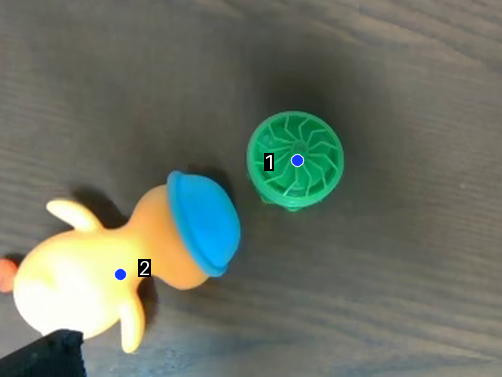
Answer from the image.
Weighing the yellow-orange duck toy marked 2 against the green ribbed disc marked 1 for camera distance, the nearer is the yellow-orange duck toy.
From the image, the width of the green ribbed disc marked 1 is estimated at 5.3cm.
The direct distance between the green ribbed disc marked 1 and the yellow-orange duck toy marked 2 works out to 10.2cm.
